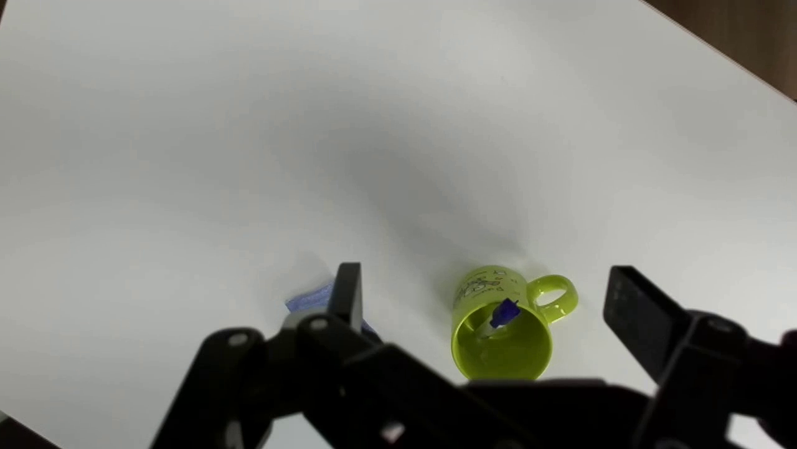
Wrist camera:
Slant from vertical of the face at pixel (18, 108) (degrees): 90°
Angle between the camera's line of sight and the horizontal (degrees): 74°
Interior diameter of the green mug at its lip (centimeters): 8.1 cm
